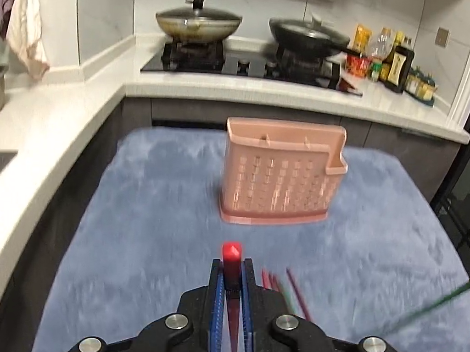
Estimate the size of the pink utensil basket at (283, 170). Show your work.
Actual size ~ 16.3 cm
Opposite edges: (280, 223), (289, 121)
Size in the image = sqrt((289 - 280)**2 + (223 - 121)**2) = 102 px
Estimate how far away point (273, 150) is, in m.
0.36
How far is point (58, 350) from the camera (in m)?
0.25
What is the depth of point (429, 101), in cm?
102.4
